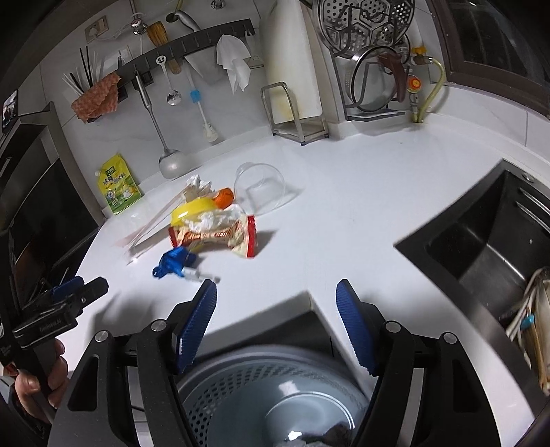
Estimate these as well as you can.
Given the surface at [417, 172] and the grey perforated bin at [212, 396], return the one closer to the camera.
grey perforated bin at [212, 396]

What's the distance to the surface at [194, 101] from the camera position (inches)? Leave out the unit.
19.9

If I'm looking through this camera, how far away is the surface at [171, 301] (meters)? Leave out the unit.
0.208

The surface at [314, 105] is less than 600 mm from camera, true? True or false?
true

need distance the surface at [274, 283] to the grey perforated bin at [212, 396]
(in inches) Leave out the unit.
7.8

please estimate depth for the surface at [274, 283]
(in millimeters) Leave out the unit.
195

